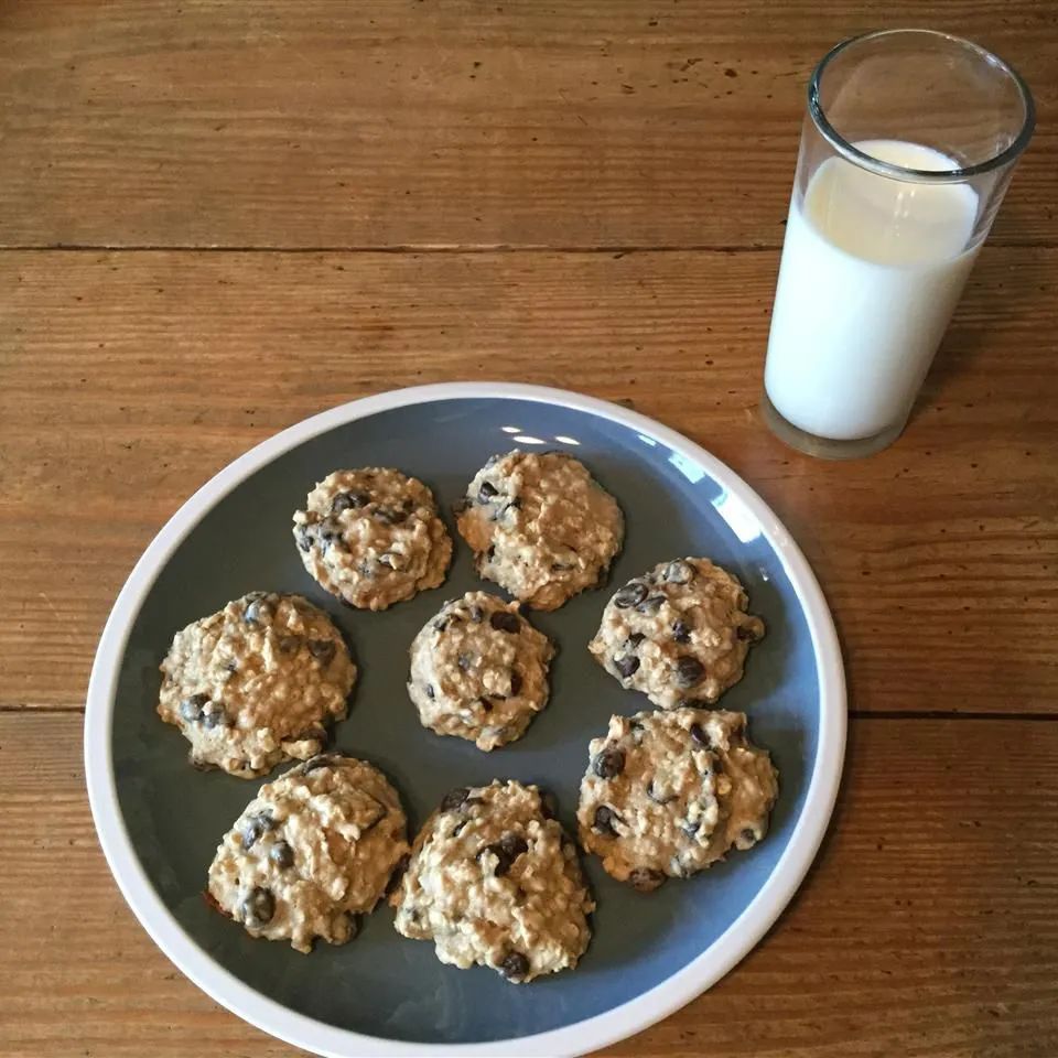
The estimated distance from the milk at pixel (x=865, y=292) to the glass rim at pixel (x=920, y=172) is 2.3 inches.
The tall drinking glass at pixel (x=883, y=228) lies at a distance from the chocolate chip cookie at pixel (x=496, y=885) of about 9.6 inches.
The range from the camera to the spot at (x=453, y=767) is 22.9 inches.
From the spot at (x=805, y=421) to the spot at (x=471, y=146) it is 8.0 inches.
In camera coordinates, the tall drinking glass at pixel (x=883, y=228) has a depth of 22.0 inches.
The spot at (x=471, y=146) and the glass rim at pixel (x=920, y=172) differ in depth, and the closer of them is the glass rim at pixel (x=920, y=172).
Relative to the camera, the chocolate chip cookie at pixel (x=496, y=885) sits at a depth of 21.2 inches.
